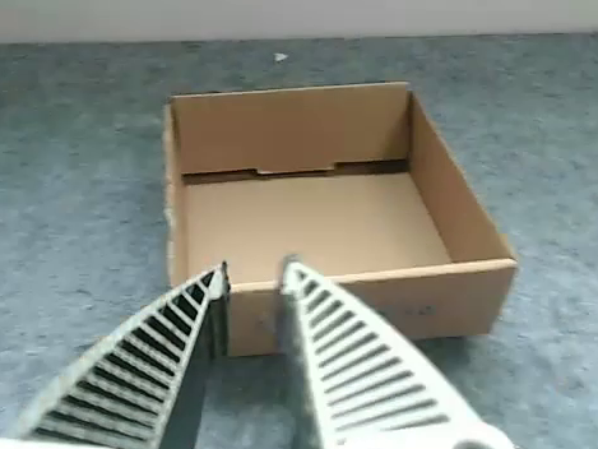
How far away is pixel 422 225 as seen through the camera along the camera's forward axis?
13.75 inches

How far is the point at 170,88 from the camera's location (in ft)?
1.433

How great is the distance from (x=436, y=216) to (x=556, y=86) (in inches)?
7.90

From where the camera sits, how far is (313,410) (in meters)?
0.088

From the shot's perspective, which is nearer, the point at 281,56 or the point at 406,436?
the point at 406,436

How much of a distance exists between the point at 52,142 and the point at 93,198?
6.7cm

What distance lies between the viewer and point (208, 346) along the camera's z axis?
0.380 feet

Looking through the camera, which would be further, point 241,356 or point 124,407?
point 241,356

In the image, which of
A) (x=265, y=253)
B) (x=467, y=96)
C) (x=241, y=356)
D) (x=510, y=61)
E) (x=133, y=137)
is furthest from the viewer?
(x=510, y=61)

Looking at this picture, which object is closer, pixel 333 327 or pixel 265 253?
pixel 333 327

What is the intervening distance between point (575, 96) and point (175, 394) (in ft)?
1.474

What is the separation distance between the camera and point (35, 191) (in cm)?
35.5

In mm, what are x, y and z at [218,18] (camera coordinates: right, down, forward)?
(-68, -175, 477)

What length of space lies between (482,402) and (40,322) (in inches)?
8.72

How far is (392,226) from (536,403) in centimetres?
11.9

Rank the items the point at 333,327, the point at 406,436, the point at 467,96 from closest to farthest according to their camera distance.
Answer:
the point at 406,436
the point at 333,327
the point at 467,96

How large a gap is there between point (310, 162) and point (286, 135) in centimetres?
2.4

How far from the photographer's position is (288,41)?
0.492 m

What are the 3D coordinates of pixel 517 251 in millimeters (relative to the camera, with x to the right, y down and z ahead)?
(126, 15, 344)

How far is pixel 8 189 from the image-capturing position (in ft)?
1.165

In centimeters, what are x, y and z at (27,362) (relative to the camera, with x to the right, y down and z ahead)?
(-13.2, 6.7, 27.8)

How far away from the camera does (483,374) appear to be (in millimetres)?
290

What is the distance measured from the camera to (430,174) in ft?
1.138
